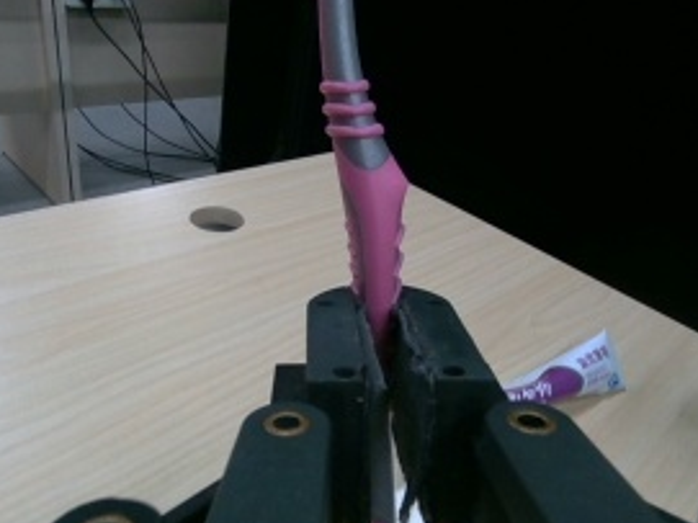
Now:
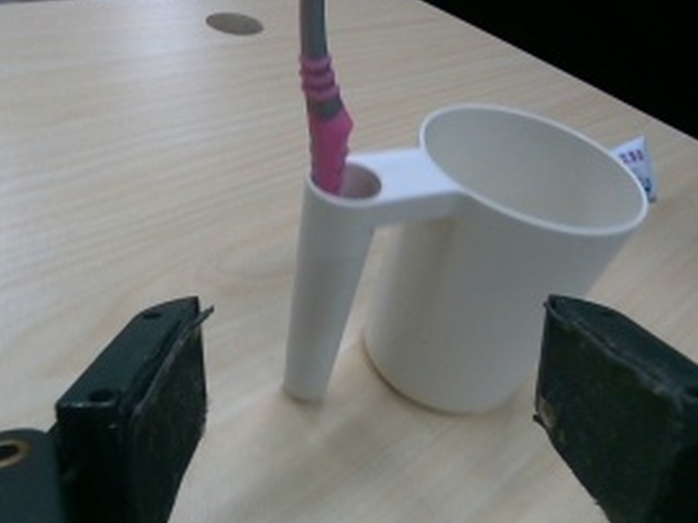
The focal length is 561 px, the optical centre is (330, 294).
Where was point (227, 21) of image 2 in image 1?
[210, 217]
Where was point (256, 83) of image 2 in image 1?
[240, 289]
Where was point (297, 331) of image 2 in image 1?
out of view
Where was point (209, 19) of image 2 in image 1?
[193, 216]
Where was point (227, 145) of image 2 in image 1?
[214, 369]
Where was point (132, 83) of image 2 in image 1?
[122, 301]
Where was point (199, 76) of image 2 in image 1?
[186, 285]
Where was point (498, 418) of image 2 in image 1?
out of view
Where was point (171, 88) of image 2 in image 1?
[159, 303]
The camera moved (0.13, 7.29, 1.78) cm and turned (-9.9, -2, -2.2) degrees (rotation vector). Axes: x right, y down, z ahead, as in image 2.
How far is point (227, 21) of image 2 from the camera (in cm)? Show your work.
In image 1: (210, 217)
Lens distortion: small
Corrected for the turn = (210, 217) rotated by (9.9, 2, 2.2) degrees = (231, 111)
Disparity in y = 111 - 21 = 90 px
Pixels from centre = 111 - 294 = -183 px
Depth = (focal length × move down - pixels from centre × move ahead) / disparity = (561 × 7.29 - (-183) × 1.78) / 90 = (4089.69 - (-325.74)) / 90 = 4415.43 / 90 = 49.1 cm
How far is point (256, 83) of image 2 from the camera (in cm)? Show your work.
In image 1: (240, 289)
Lens distortion: small
Corrected for the turn = (240, 289) rotated by (9.9, 2, 2.2) degrees = (261, 188)
Disparity in y = 188 - 83 = 105 px
Pixels from centre = 188 - 294 = -106 px
Depth = (focal length × move down - pixels from centre × move ahead) / disparity = (561 × 7.29 - (-106) × 1.78) / 105 = (4089.69 - (-188.68)) / 105 = 4278.37 / 105 = 40.7 cm
